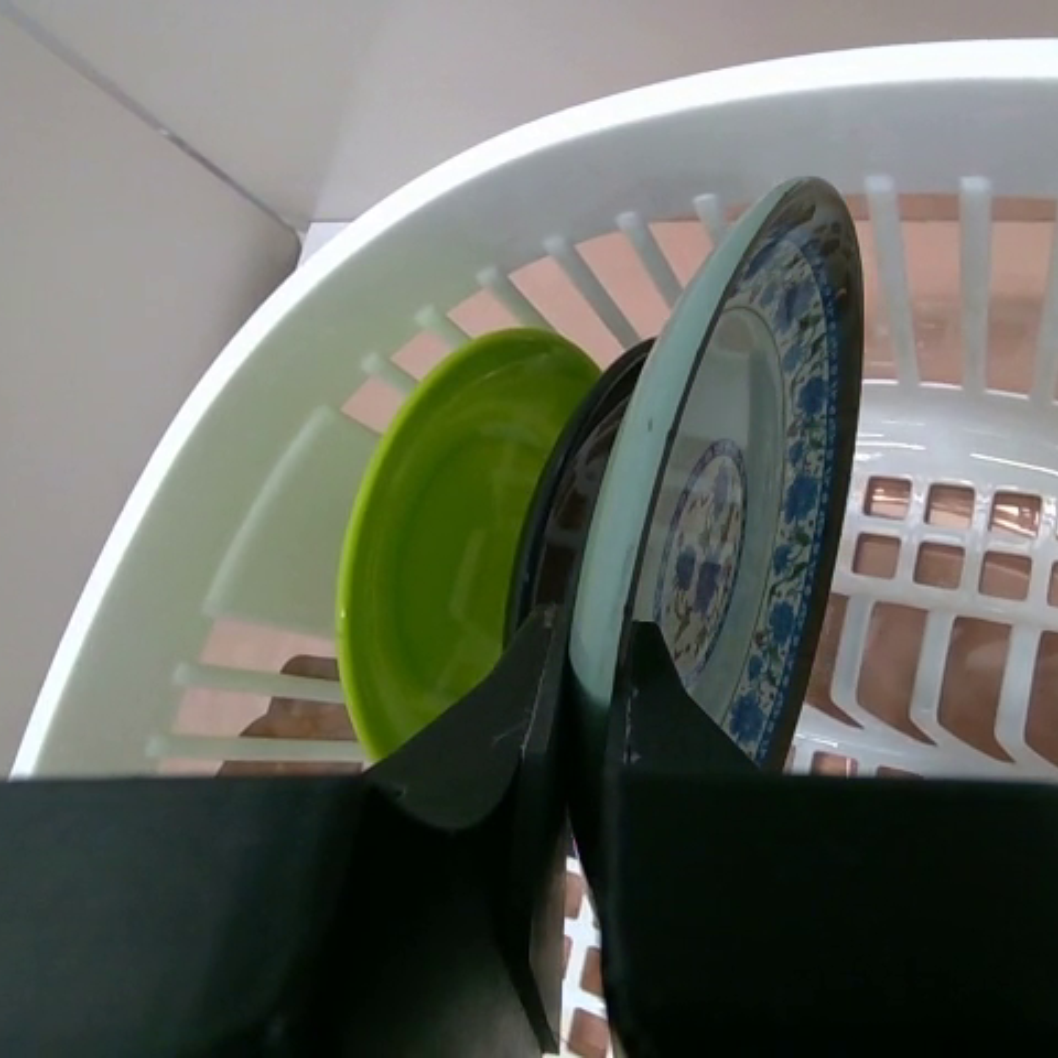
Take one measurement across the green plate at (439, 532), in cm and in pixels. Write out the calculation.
Physical size: about 12.4 cm
Opposite edges: (367, 753), (516, 326)
Size in the image = sqrt((516 - 367)^2 + (753 - 326)^2) = 452 px
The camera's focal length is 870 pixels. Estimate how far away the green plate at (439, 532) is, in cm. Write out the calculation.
Distance from the camera = focal length * physical size / size in the image = 870 * 12.4 / 452 = 23.9 cm
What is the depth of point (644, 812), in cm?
3.4
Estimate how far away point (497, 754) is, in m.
0.086
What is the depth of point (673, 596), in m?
0.168
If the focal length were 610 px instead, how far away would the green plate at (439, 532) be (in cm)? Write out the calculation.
Distance from the camera = focal length * physical size / size in the image = 610 * 12.4 / 452 = 16.7 cm
